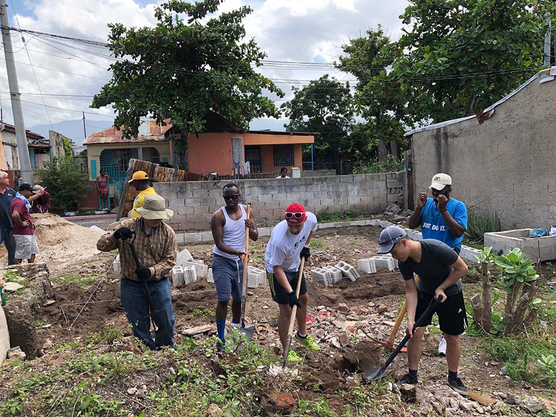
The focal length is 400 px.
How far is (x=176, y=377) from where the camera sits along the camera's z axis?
2969mm

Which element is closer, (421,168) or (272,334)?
(272,334)

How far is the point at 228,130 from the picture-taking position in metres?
18.5

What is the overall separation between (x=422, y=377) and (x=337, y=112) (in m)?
23.0

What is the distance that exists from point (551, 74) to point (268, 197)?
6947 millimetres

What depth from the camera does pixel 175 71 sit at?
14.9 meters

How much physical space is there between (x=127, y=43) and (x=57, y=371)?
46.4 ft

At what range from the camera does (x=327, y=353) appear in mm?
4109

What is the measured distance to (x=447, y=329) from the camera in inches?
134

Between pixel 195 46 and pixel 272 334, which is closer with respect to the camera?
pixel 272 334

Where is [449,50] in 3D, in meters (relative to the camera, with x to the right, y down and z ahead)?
(4.77, -4.39, 11.13)

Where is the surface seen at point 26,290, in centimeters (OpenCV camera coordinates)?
(-284, 93, 452)

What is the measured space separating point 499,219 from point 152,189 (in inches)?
289

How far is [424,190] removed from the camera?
11.3 meters

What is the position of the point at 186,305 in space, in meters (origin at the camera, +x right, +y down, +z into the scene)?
(-1.28, 1.36, 5.62)

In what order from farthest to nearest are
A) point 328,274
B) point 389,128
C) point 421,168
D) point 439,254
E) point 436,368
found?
point 389,128 → point 421,168 → point 328,274 → point 436,368 → point 439,254

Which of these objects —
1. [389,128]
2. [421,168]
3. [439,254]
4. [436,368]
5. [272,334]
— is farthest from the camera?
[389,128]

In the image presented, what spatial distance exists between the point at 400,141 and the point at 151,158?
42.0 feet

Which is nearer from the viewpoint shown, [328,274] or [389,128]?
[328,274]

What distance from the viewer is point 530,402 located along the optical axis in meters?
3.20

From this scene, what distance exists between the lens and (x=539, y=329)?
4.24 m

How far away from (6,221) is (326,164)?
21.1 metres

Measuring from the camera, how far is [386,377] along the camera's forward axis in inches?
139
